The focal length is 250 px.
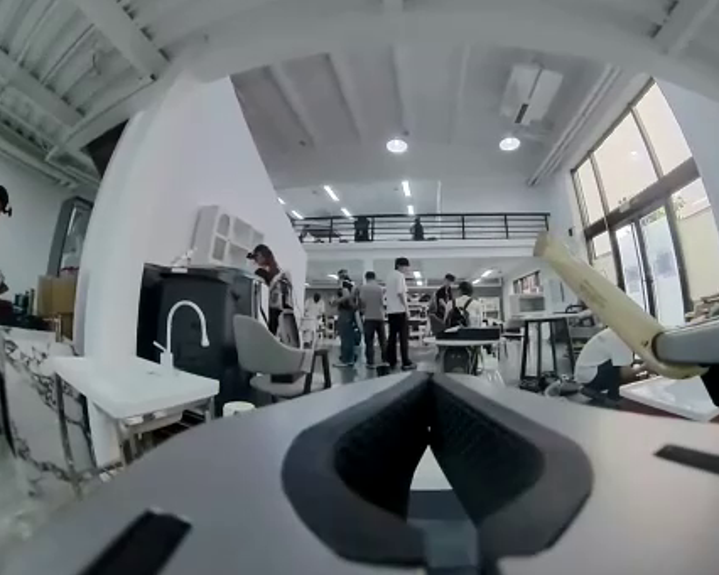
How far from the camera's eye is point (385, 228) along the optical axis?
6688 millimetres

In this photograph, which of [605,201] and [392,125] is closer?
[605,201]

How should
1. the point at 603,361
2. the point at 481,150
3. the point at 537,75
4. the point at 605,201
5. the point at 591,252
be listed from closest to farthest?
the point at 603,361 → the point at 537,75 → the point at 605,201 → the point at 591,252 → the point at 481,150

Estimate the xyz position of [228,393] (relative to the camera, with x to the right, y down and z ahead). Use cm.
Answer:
(-75.0, 59.8, 140.4)

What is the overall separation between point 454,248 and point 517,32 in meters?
5.43

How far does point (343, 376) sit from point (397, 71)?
5.60m

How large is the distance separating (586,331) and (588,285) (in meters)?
3.47

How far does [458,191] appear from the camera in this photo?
602.2 cm

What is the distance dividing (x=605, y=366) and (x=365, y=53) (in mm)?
6088

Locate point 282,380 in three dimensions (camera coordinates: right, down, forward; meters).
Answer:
(-0.411, 0.485, 1.351)

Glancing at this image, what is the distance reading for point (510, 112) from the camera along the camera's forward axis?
4.01 metres

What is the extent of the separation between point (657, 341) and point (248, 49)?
209.9cm

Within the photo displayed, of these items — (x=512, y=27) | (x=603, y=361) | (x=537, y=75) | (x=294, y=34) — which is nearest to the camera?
(x=512, y=27)

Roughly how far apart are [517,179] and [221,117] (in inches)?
264.68

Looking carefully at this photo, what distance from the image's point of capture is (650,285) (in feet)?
8.42

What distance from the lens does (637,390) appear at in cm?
54.5

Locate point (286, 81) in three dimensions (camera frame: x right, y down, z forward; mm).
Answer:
(-1827, -4288, 4544)

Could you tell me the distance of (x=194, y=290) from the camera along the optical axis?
4.621 ft

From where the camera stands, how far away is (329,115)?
5419 mm

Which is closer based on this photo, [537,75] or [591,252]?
[537,75]

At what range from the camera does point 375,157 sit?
241.94 inches

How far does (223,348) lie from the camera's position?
1418mm

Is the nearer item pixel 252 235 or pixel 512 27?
pixel 512 27
